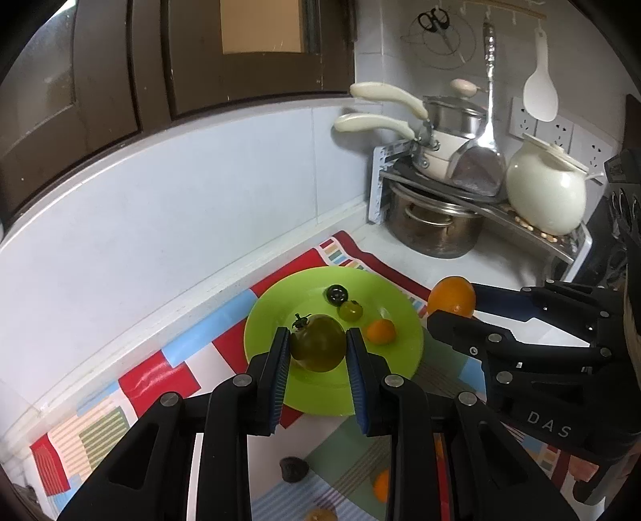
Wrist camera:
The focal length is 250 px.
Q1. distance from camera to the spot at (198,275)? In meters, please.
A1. About 0.298 m.

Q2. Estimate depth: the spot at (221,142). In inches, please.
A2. About 9.3 in.

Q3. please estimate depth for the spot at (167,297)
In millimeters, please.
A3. About 274 mm.

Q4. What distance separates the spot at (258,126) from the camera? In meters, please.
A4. About 0.256 m.

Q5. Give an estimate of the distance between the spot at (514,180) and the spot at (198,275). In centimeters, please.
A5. About 47.5 cm.

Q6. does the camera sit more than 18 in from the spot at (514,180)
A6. No.

